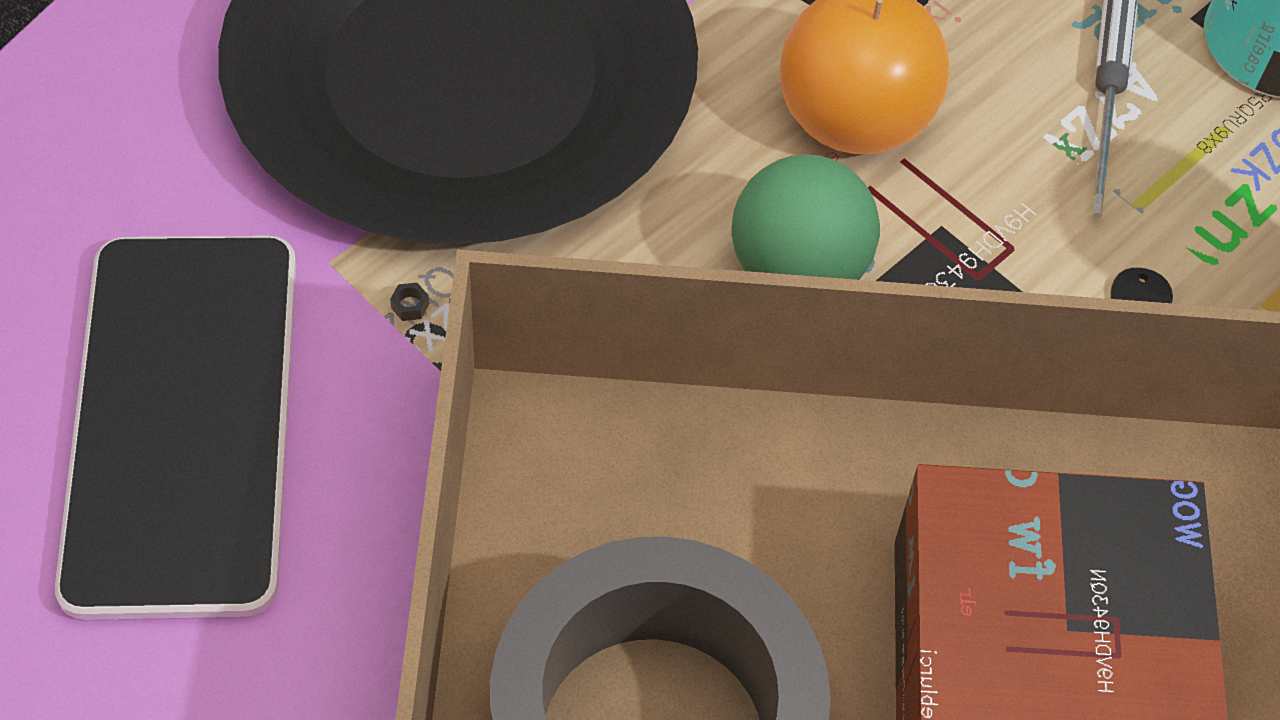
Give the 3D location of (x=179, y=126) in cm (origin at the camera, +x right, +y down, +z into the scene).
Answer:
(-18.8, -9.5, 80.3)

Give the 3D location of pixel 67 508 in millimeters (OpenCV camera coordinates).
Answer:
(-204, 53, 703)

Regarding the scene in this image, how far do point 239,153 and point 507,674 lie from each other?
0.275 meters

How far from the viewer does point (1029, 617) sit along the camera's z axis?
638 millimetres

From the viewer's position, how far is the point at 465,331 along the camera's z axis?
0.691m

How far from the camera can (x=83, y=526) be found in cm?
70.0

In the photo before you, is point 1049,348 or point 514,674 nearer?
point 514,674

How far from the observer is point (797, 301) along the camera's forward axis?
2.278 ft

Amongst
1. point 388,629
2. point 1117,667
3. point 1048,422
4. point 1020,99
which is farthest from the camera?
point 1020,99

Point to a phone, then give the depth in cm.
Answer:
[180,430], 72.2 cm

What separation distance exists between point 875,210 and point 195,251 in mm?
262

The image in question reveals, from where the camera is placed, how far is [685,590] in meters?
0.655

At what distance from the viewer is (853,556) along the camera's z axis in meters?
0.713

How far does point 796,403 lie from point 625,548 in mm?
118

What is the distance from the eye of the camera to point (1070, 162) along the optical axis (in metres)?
0.815

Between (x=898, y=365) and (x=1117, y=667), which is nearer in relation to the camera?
(x=1117, y=667)

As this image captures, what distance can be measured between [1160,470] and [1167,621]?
11.1 centimetres

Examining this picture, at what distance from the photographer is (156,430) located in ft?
2.366
